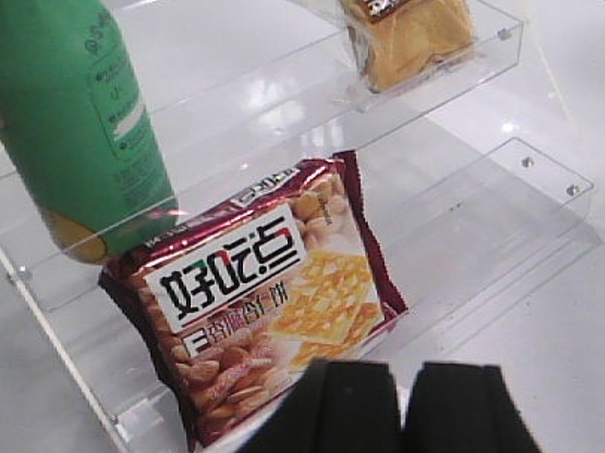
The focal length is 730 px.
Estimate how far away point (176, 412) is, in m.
0.433
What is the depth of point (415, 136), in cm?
61.7
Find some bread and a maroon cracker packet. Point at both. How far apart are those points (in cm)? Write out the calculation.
Bread: pixel (406, 17), depth ≈ 43.6 cm
Maroon cracker packet: pixel (264, 289), depth ≈ 38.2 cm
Gap in the image plane ≈ 17.6 cm
Depth gap = 43.6 - 38.2 = 5.4 cm
Total distance = sqrt(gap in the image plane^2 + depth gap^2) = sqrt(17.6^2 + 5.4^2) = 18.4 cm
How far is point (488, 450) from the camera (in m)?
0.091
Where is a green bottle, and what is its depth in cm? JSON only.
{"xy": [64, 90], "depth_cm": 31.0}
